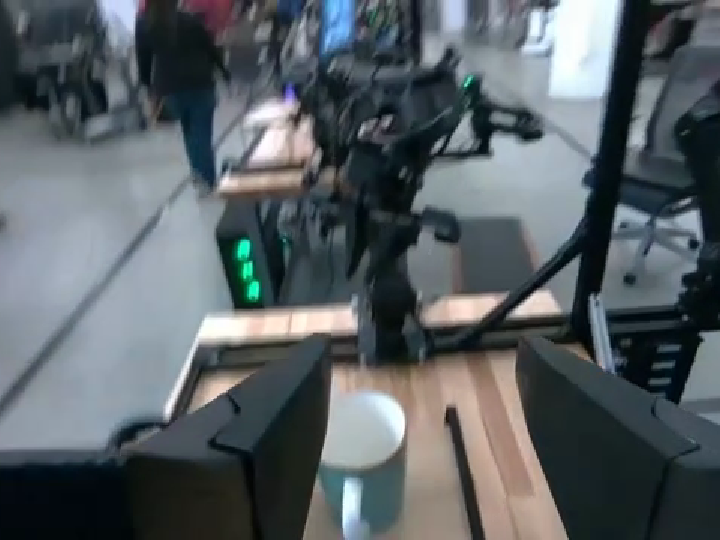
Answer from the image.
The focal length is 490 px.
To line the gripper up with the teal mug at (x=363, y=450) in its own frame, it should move 1.3 in to the left and 9.5 in down.
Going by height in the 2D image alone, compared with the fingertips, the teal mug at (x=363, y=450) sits lower.
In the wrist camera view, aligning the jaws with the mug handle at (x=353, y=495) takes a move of 1.6 in to the left and 10.5 in down.
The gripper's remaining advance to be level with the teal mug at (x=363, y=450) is 10.1 in.
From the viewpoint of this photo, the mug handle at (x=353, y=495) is 16.5 in away.
